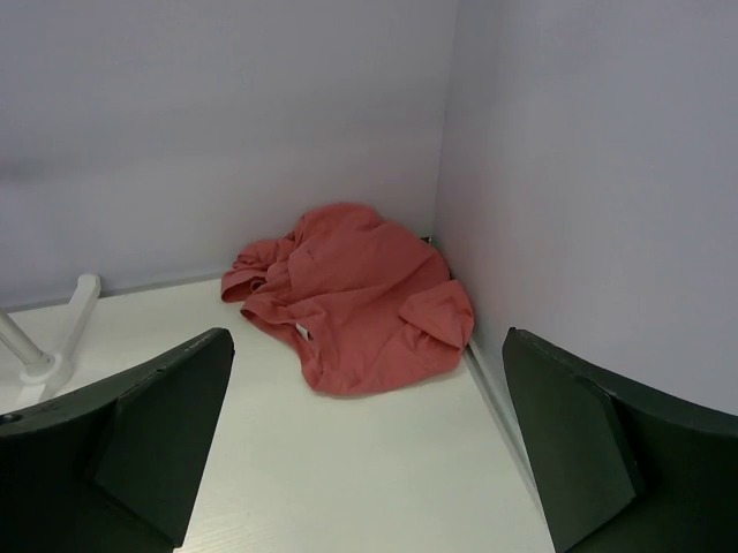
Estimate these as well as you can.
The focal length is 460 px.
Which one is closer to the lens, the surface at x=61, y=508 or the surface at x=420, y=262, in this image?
the surface at x=61, y=508
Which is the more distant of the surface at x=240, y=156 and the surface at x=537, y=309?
the surface at x=240, y=156
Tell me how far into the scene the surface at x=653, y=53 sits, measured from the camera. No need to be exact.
32 centimetres
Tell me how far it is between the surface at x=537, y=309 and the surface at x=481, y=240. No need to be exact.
15 centimetres
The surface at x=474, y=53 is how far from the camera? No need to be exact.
57 centimetres
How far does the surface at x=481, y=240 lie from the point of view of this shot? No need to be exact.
64 centimetres
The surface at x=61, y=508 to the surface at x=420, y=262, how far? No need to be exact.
71 centimetres
